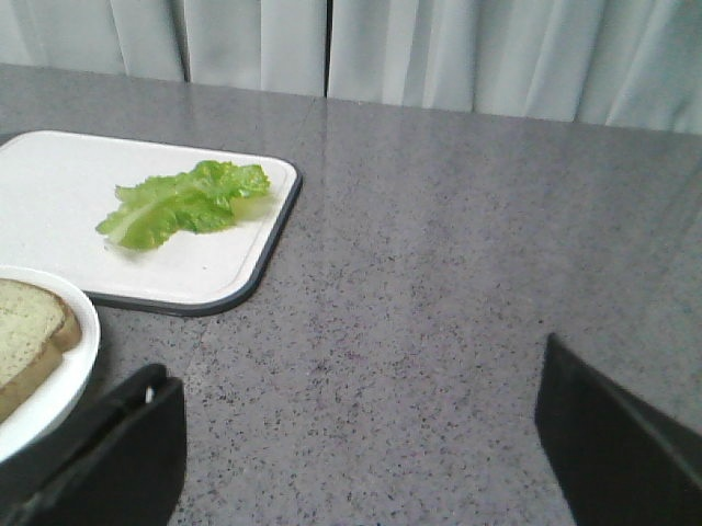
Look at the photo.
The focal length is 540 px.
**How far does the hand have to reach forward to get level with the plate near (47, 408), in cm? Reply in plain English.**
Along the tool axis, the plate near (47, 408) sits beyond the tool tip by 15.7 centimeters.

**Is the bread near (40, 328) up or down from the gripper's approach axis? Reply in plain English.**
To aim directly at the bread near (40, 328), the end effector must shift, in its own frame, down.

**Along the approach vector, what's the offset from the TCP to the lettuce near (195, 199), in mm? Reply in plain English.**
The gripper's remaining advance to be level with the lettuce near (195, 199) is 356 millimeters.

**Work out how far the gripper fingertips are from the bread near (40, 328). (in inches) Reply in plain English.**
Measured from the fingertips, the bread near (40, 328) is 11.3 inches away.

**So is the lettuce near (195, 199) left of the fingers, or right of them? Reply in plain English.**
In the photo, the lettuce near (195, 199) is found to the left of the gripper.

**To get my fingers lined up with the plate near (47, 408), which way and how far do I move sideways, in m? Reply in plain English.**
The TCP must translate sideways to align with the plate near (47, 408), by 0.173 meters to the left.

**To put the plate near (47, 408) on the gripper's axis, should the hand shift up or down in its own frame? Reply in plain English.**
In the tool frame, pointing straight at the plate near (47, 408) requires the gripper to move down.

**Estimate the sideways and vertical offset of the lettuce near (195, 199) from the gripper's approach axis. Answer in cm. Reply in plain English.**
In the gripper's frame, pointing the fingers straight at the lettuce near (195, 199) calls for a shift of 13.7 centimeters to the left and 5.3 centimeters down.

